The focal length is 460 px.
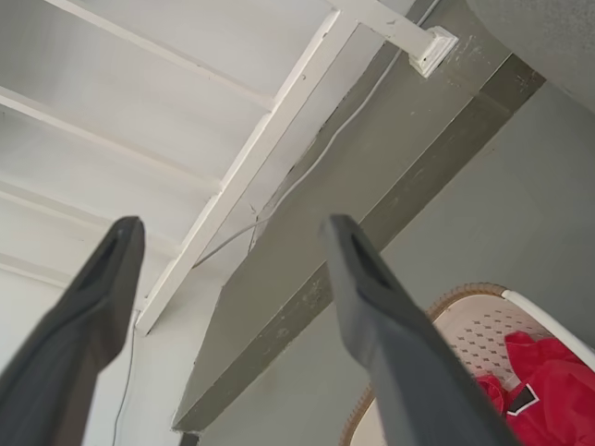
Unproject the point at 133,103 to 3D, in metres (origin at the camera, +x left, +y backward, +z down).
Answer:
(0.361, -0.953, -0.265)

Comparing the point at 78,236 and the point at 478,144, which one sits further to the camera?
the point at 78,236

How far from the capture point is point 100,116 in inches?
37.66

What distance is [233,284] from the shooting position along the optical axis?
1.10 m

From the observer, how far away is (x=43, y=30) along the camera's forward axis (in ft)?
2.70

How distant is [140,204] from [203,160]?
197mm

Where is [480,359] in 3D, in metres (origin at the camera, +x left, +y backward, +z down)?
(-0.188, -0.520, 0.142)

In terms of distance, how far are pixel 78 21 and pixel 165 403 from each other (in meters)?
0.90

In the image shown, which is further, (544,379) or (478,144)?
(478,144)

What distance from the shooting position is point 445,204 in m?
0.72

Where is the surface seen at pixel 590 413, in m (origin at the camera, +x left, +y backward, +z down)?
(-0.232, -0.409, 0.151)

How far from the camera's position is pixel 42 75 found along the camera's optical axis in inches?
34.52

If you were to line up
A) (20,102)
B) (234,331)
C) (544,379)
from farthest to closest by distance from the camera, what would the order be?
(234,331) > (20,102) > (544,379)

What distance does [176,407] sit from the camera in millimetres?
1109

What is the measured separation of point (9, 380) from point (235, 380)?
0.99 meters

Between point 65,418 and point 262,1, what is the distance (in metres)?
0.94

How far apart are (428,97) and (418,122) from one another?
4.1 centimetres

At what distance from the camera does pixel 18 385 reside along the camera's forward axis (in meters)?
0.06

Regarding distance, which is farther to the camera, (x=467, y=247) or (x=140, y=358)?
(x=140, y=358)

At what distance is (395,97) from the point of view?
0.80 meters

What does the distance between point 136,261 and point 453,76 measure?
692 mm

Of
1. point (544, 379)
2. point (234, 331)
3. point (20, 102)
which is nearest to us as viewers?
point (544, 379)

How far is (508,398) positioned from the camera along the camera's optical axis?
498 millimetres
